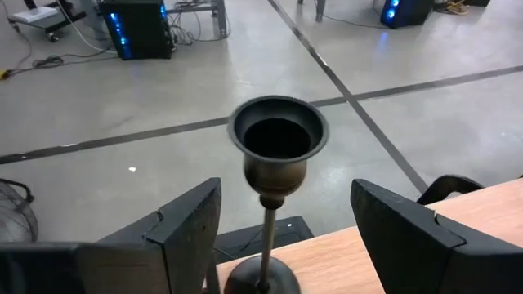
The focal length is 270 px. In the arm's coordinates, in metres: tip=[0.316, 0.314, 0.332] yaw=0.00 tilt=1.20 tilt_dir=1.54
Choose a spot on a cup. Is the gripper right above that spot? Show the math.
Cup: at (278, 136)
Where the gripper would land: (287, 195)
Gap right in the picture ≈ -0.006 m
Gap up in the picture ≈ 0.007 m
Picture right, in the arm's axes = (cos(yaw), sin(yaw)) = (cos(0.00), sin(0.00)) = (1.000, 0.000)
Picture up, in the arm's axes = (-sin(yaw), cos(yaw)) = (0.000, 1.000)
Move = gap right × picture right + gap up × picture up = -0.006 × (1.000, 0.000) + 0.007 × (0.000, 1.000) = (-0.006, 0.007) m
New position = tip + move = (0.316, 0.314) + (-0.006, 0.007) = (0.310, 0.321) m
Distance to move = √((-0.006)² + 0.007²) = 0.009 m
Lined up (within 0.02 m)? 0.009 < 0.02, so yes
